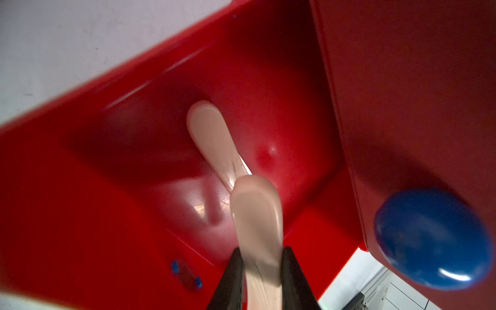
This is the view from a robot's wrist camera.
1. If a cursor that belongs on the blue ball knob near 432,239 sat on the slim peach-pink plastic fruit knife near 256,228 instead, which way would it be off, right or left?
left
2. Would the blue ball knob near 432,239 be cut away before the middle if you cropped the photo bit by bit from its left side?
no
